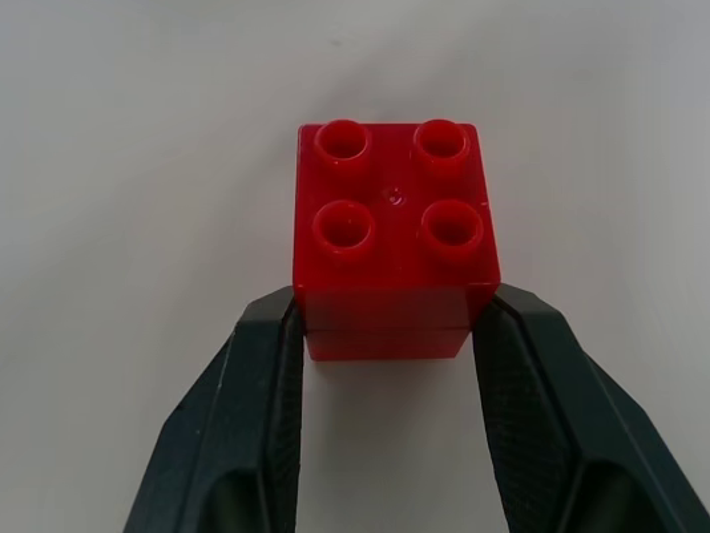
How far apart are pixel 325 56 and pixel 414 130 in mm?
72

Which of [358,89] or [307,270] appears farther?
[358,89]

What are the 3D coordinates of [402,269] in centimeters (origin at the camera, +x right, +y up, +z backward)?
(0.7, 0.0, -8.0)

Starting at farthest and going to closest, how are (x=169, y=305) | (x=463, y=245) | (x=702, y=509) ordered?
(x=169, y=305)
(x=463, y=245)
(x=702, y=509)

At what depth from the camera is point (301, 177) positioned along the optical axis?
8.9cm

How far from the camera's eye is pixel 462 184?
8.7cm

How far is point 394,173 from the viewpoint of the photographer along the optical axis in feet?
0.29

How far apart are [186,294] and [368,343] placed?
1.84 inches

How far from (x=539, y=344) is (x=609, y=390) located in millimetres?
10

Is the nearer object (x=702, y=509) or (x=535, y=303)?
(x=702, y=509)

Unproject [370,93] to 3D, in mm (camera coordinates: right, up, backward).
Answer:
(4, 49, -147)

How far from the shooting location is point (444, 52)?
0.15 metres

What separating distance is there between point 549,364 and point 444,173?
36 millimetres

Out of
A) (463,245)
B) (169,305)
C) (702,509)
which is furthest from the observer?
(169,305)

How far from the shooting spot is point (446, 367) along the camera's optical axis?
105mm

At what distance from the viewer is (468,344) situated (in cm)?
10.7

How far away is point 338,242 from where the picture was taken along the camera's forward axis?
0.276ft

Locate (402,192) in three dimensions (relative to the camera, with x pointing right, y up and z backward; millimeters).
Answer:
(8, 12, -87)

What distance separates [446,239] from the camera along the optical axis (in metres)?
0.08

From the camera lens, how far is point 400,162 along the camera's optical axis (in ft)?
0.29

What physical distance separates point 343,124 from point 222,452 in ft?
0.18

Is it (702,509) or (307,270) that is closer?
(702,509)
